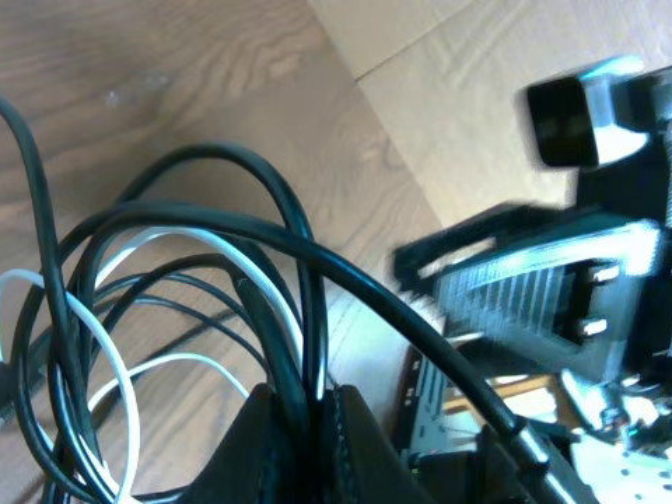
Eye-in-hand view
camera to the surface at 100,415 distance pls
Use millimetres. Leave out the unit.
260

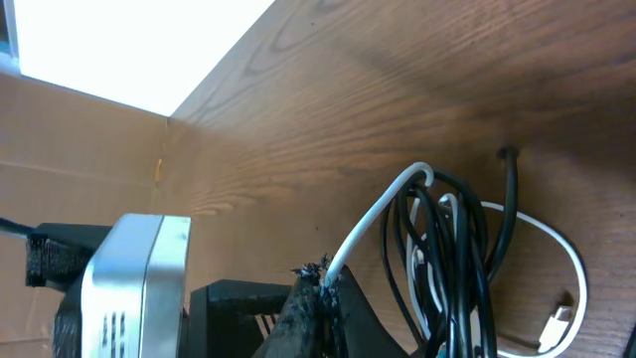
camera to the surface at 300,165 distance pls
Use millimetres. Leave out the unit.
389

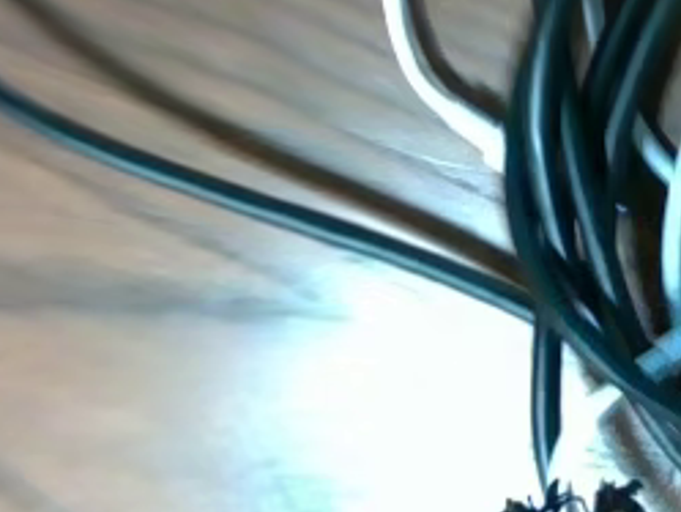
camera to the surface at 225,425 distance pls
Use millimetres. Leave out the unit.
175

